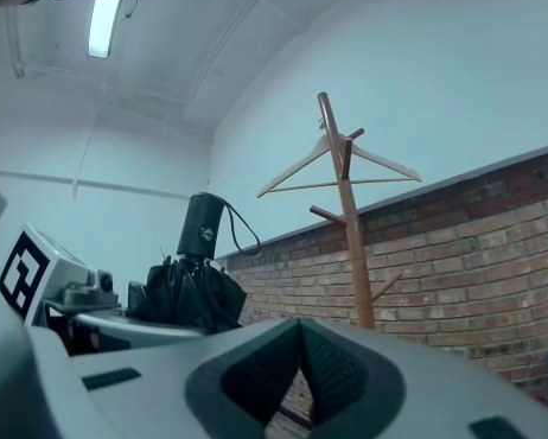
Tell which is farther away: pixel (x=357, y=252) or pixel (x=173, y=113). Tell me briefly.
Pixel (x=173, y=113), I'd say.
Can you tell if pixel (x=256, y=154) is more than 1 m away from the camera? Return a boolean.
True
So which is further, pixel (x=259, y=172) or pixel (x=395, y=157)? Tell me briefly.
Pixel (x=259, y=172) is more distant.
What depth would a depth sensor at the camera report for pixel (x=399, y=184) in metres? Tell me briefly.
Somewhere near 0.54 m.
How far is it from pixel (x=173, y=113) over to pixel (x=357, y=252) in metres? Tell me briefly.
Around 2.64 m, point to point.
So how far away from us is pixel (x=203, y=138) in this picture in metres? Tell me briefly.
Looks like 2.34 m.
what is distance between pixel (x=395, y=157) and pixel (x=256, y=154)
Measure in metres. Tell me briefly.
Somewhere around 1.02 m.
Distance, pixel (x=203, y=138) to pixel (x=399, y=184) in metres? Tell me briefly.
It's about 2.50 m.
